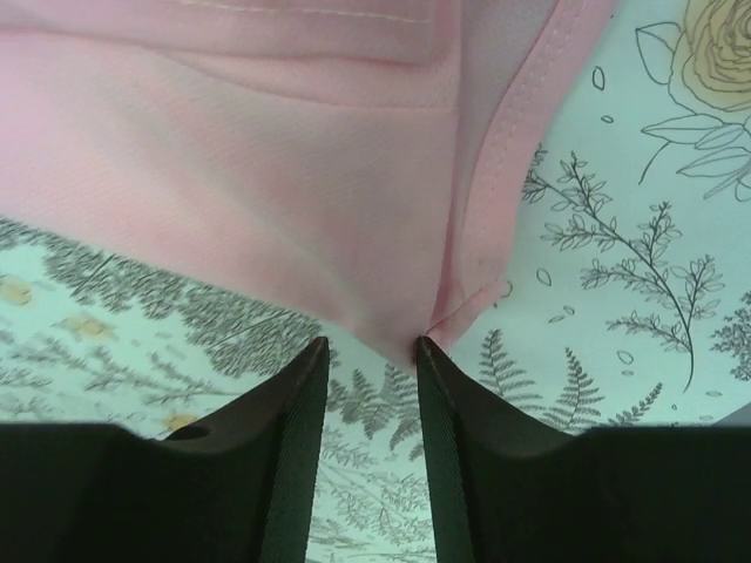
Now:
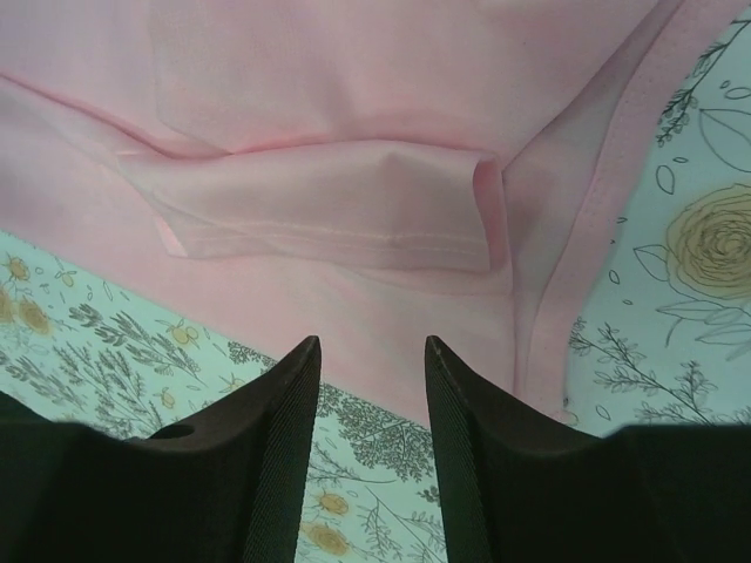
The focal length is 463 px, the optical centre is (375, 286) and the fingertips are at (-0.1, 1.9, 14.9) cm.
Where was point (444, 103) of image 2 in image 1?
out of view
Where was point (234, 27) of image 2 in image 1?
out of view
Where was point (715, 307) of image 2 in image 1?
[713, 124]
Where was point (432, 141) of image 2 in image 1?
out of view
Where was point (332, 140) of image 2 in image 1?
out of view
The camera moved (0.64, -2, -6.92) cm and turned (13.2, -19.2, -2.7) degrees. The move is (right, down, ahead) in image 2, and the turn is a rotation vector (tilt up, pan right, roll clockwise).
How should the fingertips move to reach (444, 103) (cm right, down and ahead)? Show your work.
Match in image 1: out of view, so can't triangulate
Depth by eye ~ 15.6 cm
Right of the camera = (x - centre x) * depth / focal length = (444 - 375) * 15.6 / 463 = 2.3 cm
Down from the camera = (y - centre y) * depth / focal length = (103 - 286) * 15.6 / 463 = -6.2 cm
From the fingertips = (right, down, depth) - fingertips = (2.3, -6.2, 15.6) - (-0.1, 1.9, 14.9) = (2.4, -8.1, 0.7) cm
If I closed now, would that point be between the fingertips? no
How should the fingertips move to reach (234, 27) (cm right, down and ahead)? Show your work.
Match in image 1: out of view, so can't triangulate
Depth by eye ~ 15.5 cm
Right of the camera ~ -4.8 cm
Down from the camera ~ -8.8 cm
From the fingertips = (right, down, depth) - fingertips = (-4.8, -8.8, 15.5) - (-0.1, 1.9, 14.9) = (-4.7, -10.7, 0.6) cm
If I closed now, would that point be between the fingertips? no
